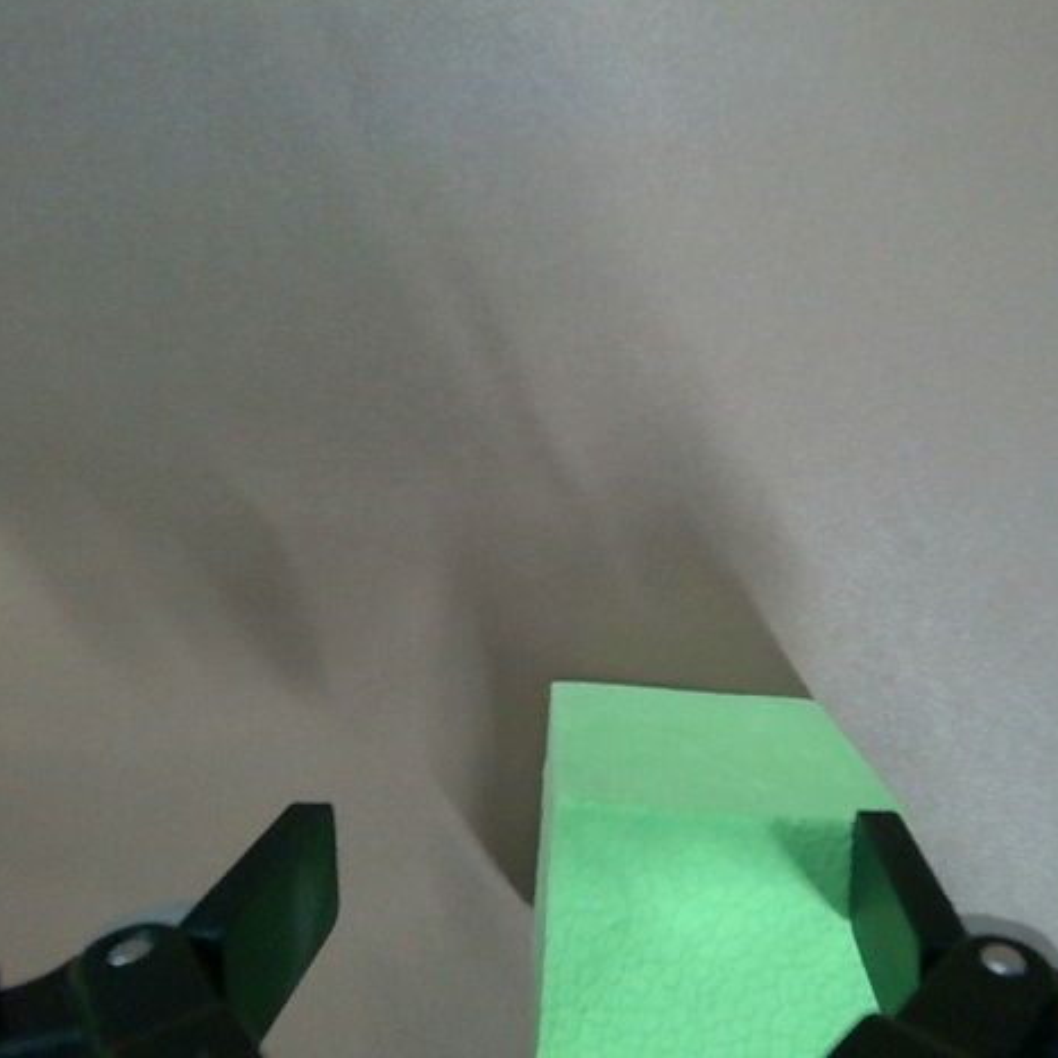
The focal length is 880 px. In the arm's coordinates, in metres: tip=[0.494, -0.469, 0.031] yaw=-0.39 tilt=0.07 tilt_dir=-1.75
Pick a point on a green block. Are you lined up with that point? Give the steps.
Green block: at (696, 939)
Going straight down, the gripper lands at: (595, 855)
Error right in the picture ≈ 0.018 m
Error up in the picture ≈ -0.002 m
Picture right, in the arm's axes = (cos(yaw), sin(yaw)) = (cos(-0.39), sin(-0.39)) = (0.925, -0.380)
Picture up, in the arm's axes = (-sin(yaw), cos(yaw)) = (0.380, 0.925)
Move = error right × picture right + error up × picture up = 0.018 × (0.925, -0.380) + (-0.002) × (0.380, 0.925) = (0.016, -0.009) m
Goal = tip + move = (0.494, -0.469) + (0.016, -0.009) = (0.510, -0.478) m
Distance to move = √(0.016² + (-0.009)²) = 0.018 m
Lined up (within 0.02 m)? 0.018 < 0.02, so yes
